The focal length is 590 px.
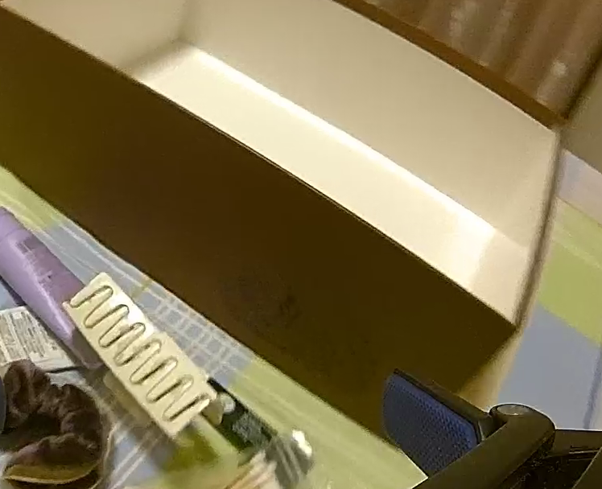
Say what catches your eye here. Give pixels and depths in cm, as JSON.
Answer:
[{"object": "scrunchie", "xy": [53, 437], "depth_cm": 22.8}]

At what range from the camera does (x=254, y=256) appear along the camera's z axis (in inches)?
11.58

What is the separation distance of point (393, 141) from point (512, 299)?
234 mm

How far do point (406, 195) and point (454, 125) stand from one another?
0.069 meters

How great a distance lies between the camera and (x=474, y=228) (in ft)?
1.589

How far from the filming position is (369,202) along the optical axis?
0.462 meters

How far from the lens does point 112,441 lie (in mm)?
267

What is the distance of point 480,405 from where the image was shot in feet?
1.190

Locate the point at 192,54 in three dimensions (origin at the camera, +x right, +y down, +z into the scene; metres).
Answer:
(-0.096, -0.176, 0.530)

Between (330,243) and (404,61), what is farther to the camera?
(404,61)

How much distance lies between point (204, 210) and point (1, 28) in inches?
6.20

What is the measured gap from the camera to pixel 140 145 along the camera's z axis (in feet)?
0.947

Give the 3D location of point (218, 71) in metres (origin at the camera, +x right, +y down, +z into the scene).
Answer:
(-0.071, -0.156, 0.523)

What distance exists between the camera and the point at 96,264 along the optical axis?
1.109 ft

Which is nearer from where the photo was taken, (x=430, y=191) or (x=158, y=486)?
(x=158, y=486)

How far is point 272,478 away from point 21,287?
0.161m

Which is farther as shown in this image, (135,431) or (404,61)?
(404,61)

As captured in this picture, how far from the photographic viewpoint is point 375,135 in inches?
19.70
